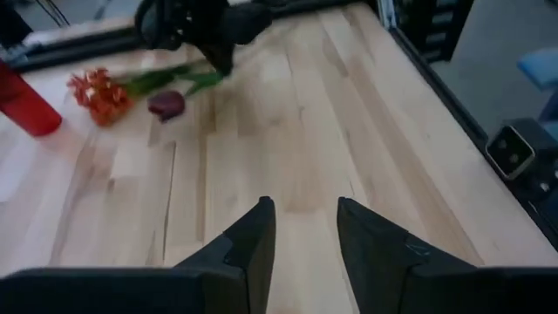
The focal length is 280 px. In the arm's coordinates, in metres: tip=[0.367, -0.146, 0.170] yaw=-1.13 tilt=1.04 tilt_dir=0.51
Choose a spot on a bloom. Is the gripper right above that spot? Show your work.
Bloom: pixel (166, 104)
Spot straight below the gripper: (315, 309)
Offset right in the picture ≈ -0.200 m
Offset up in the picture ≈ 0.274 m
Picture right, in the arm's axes = (cos(yaw), sin(yaw)) = (cos(-1.13), sin(-1.13)) = (0.427, -0.904)
Picture up, in the arm's axes = (-sin(yaw), cos(yaw)) = (0.904, 0.427)
Move = offset right * picture right + offset up * picture up = -0.200 * (0.427, -0.904) + 0.274 * (0.904, 0.427) = (0.162, 0.298) m
Target = tip + move = (0.367, -0.146) + (0.162, 0.298) = (0.529, 0.152) m
Distance to move = sqrt(0.162^2 + 0.298^2) = 0.339 m
Lined up (within 0.02 m)? 0.339 >= 0.02, so no
